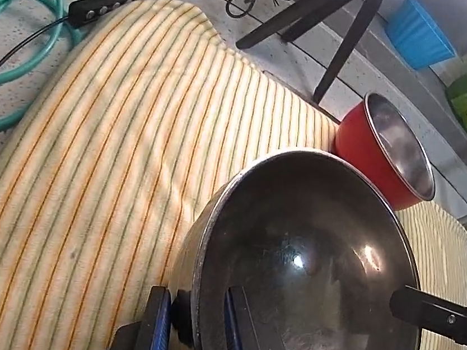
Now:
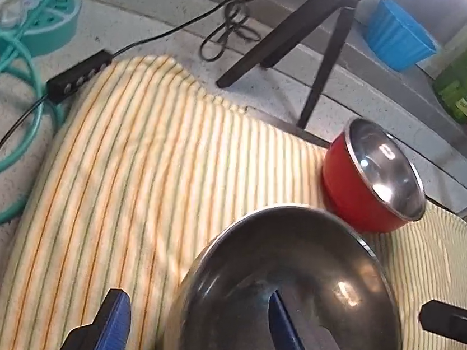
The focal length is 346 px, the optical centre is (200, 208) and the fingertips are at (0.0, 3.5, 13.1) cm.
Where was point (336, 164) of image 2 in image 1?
[351, 132]
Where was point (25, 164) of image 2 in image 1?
[32, 79]
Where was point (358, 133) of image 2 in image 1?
[376, 108]
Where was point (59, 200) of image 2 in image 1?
[66, 105]
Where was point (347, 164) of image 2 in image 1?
[364, 131]
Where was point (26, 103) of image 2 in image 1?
[44, 24]
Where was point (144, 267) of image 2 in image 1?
[145, 190]
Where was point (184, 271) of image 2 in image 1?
[186, 203]
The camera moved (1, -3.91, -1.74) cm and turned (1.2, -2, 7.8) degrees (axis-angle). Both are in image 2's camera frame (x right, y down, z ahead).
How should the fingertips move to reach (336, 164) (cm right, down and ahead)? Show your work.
Match in image 1: (351, 132)
Lens distortion: too large to triangulate
Depth by eye ≈ 27.7 cm
Right of the camera ≈ 11.6 cm
Down from the camera ≈ -3.7 cm
Offset = (right, down, depth) - fingertips = (11.6, -3.7, 27.7) - (0.0, 3.5, 13.1) = (11.6, -7.2, 14.6) cm
If I closed now, would that point be between the fingertips? no
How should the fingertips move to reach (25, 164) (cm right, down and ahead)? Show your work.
Match in image 1: (32, 79)
Lens distortion: too large to triangulate
Depth by eye ≈ 24.2 cm
Right of the camera ≈ -13.6 cm
Down from the camera ≈ -3.4 cm
Offset = (right, down, depth) - fingertips = (-13.6, -3.4, 24.2) - (0.0, 3.5, 13.1) = (-13.6, -6.9, 11.1) cm
If I closed now, would that point be between the fingertips? no
